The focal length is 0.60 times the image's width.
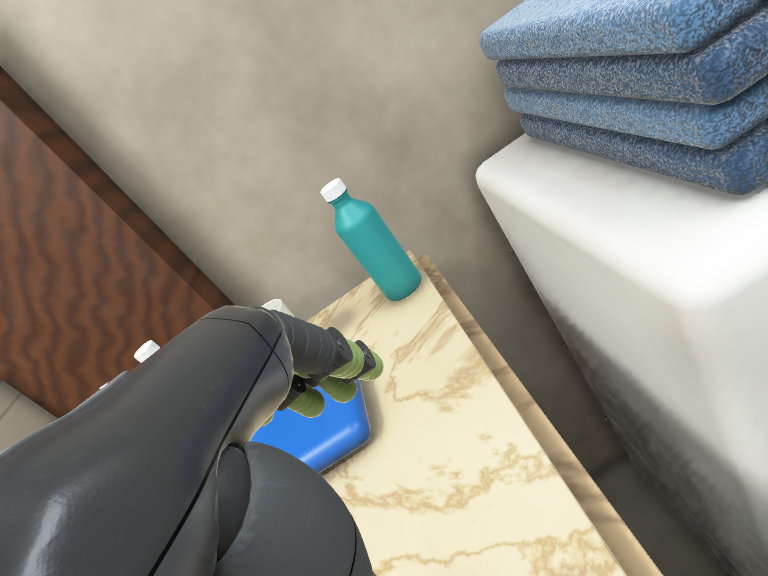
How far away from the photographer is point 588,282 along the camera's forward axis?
57.8 centimetres

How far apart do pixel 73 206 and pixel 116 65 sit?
21.7 centimetres

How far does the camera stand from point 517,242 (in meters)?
0.810

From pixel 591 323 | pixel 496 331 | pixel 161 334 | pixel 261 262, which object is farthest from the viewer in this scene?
pixel 496 331

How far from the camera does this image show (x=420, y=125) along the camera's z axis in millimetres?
804

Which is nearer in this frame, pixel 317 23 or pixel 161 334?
pixel 317 23

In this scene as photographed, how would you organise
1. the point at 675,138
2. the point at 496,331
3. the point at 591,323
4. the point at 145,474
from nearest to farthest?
the point at 145,474 < the point at 675,138 < the point at 591,323 < the point at 496,331

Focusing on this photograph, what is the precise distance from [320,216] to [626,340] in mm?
526

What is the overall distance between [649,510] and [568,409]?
12.16 inches

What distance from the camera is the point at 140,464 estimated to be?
74mm

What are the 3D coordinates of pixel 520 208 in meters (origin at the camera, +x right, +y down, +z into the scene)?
(0.193, -0.112, 0.661)

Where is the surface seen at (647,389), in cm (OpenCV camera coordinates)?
(36.0, 13.9, 63.8)

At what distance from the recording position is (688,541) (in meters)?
1.052

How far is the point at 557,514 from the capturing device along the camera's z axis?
35.0 centimetres

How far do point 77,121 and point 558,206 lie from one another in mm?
710

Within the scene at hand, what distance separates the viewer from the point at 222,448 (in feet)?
0.301

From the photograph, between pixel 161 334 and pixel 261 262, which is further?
pixel 261 262

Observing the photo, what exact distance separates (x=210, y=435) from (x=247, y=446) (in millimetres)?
10

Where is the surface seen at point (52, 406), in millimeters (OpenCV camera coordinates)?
(-578, 206, 814)

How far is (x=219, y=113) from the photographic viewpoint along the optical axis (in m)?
0.740

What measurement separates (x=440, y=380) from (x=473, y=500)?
15.5 cm

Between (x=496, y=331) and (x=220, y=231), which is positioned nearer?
(x=220, y=231)

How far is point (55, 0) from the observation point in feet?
2.115
